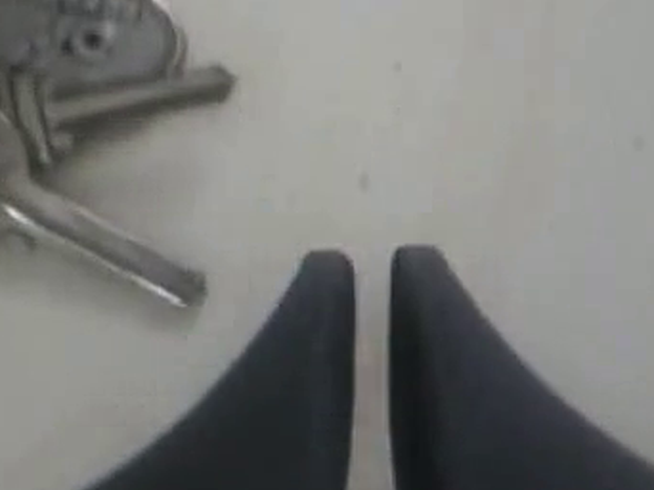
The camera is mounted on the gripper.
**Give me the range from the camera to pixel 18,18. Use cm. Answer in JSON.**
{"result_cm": 15.6}

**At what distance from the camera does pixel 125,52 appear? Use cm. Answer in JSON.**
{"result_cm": 15.3}

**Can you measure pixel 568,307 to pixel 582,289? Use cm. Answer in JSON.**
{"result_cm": 0.3}

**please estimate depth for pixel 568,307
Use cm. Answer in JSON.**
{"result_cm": 14.4}

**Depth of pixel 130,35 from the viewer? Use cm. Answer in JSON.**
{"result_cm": 15.4}

